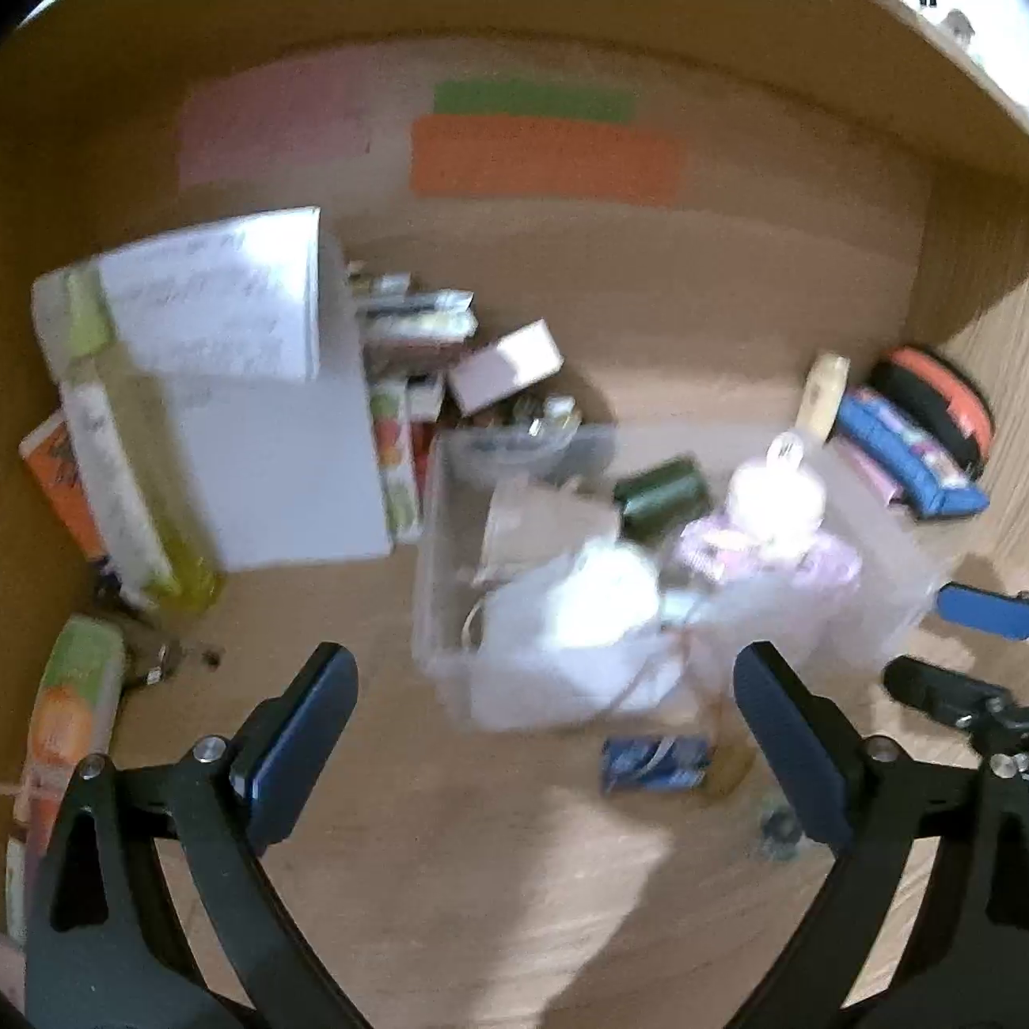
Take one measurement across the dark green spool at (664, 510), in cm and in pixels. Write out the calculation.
Real size ≈ 4.2 cm
Edge pixels: (647, 469), (674, 533)
Size in pixels = √((674 − 647)² + (533 − 469)²) = 69 px
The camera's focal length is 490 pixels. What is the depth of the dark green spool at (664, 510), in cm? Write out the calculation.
Distance from the camera = focal length × real size ÷ size in pixels = 490 × 4.2 ÷ 69 = 29.8 cm
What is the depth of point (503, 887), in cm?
15.2
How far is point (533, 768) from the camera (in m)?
0.198
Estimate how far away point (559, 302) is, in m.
0.356
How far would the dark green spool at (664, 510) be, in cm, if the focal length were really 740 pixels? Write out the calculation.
Distance from the camera = focal length × real size ÷ size in pixels = 740 × 4.2 ÷ 69 = 45.0 cm
